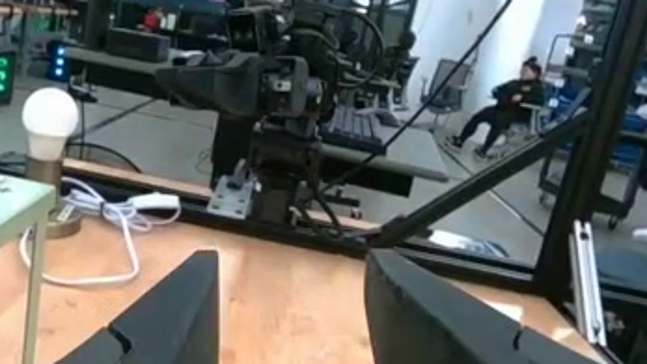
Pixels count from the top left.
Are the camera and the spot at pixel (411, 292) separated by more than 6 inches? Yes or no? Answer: no
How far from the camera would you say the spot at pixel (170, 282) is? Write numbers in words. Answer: three inches
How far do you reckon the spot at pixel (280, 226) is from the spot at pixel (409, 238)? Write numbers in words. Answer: six inches
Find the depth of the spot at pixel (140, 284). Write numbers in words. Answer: twenty-two inches
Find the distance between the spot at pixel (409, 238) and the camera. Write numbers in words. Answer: thirty-one inches
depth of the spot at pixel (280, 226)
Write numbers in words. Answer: thirty-one inches
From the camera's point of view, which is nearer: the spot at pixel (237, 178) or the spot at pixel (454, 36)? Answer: the spot at pixel (237, 178)
